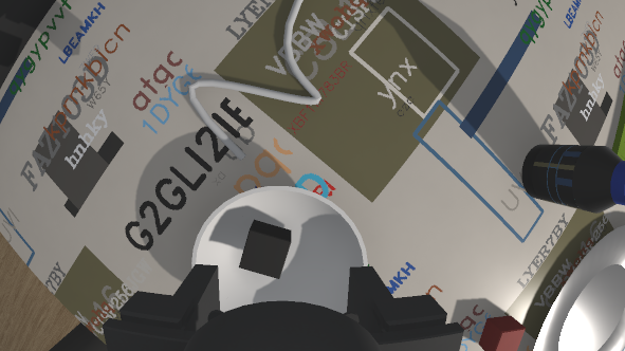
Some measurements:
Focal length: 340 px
[request] How far does the arm still need to advance before the fingertips are even with the bottle at (x=575, y=176) in millimeters?
[reply] approximately 41 mm
[request] Would a 50 mm advance of the TCP along its approach vector fall short of the cube at (x=265, y=248)?
[reply] yep
[request] Please say distance from gripper finger tip until the bowl at (x=308, y=257). (Unit: millimeters)
[reply] approximately 113 mm
[request] Does pointing the jaws straight at the plate at (x=584, y=320) require an upward or a downward shift in the gripper camera image?
[reply] down
[request] Please estimate how far the plate at (x=584, y=320) lies ahead of the gripper tips along its pointing axis. (Unit: millimeters)
[reply] approximately 104 mm
